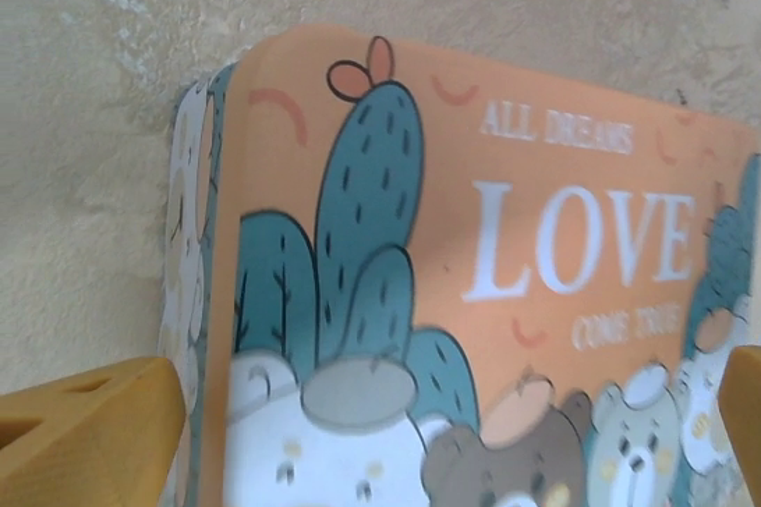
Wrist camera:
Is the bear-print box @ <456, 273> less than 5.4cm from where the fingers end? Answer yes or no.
Yes.
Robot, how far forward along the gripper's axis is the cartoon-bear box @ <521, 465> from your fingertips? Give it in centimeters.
1.5
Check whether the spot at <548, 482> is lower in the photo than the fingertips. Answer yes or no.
Yes.
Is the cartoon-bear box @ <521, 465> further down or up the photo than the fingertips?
Down.
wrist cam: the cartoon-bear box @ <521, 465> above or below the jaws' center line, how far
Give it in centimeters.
down 4.2
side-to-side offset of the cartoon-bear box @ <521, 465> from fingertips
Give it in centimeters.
right 1.6
